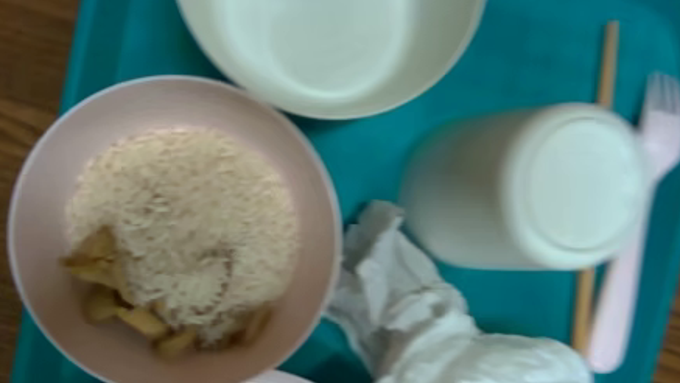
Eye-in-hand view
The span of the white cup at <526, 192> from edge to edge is 0.054 meters.
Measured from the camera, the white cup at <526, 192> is 0.166 meters away.
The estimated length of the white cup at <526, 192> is 0.096 meters.
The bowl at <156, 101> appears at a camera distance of 0.191 meters.
